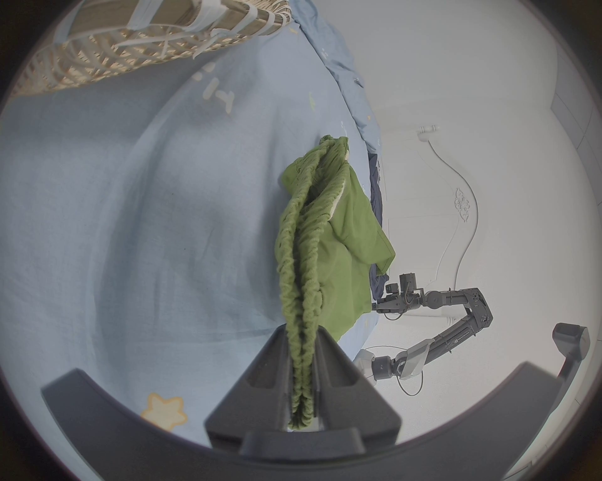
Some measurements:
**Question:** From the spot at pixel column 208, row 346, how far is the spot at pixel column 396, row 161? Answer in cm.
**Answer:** 141.1 cm or so.

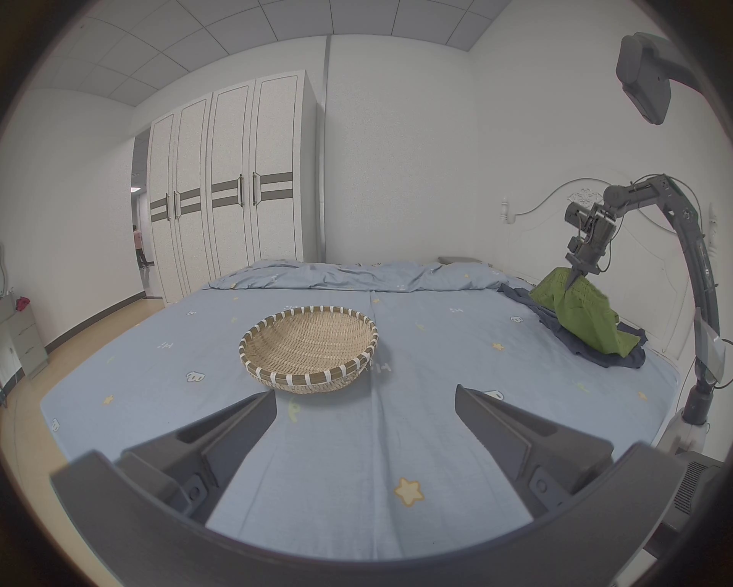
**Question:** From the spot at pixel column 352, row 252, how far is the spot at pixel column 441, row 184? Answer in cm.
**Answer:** 110.9 cm or so.

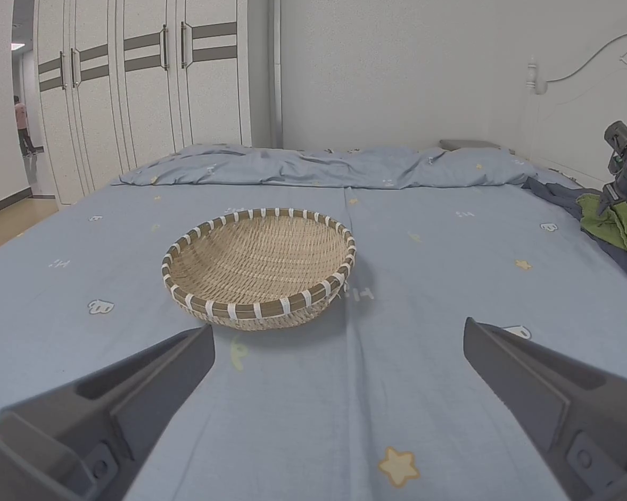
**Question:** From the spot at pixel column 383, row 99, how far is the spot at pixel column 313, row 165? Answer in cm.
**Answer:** 111.6 cm or so.

